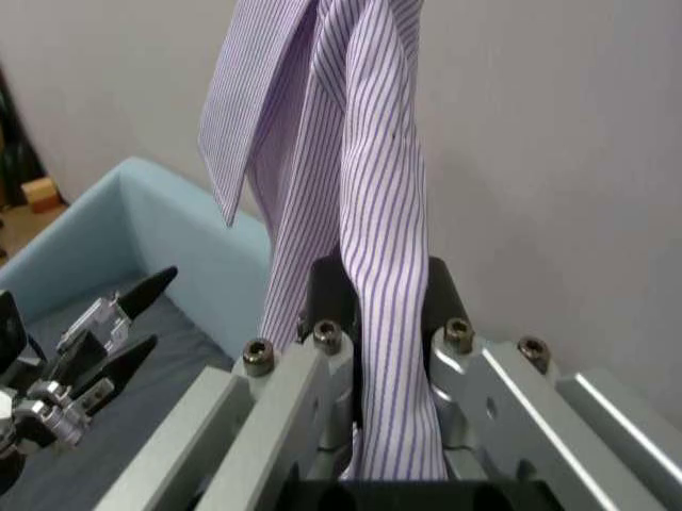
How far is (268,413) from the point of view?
69 millimetres

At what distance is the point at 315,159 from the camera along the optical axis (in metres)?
0.152

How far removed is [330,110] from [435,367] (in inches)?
3.61

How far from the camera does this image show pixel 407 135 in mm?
120

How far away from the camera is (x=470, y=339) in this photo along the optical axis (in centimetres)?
9.5

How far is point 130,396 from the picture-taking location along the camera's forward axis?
1.035m

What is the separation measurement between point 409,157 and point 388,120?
0.039ft

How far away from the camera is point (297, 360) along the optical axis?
81 millimetres

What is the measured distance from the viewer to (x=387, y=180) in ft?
0.379

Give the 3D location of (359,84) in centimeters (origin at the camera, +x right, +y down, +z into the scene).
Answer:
(0.8, -4.6, 12.2)

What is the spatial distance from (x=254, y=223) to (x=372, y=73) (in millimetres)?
906

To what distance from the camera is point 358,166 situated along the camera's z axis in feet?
0.389

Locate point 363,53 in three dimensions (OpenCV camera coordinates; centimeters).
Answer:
(0.9, -5.5, 12.3)

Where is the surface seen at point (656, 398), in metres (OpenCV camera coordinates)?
(0.477, 0.158, 0.509)

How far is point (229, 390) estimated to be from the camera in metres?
0.077
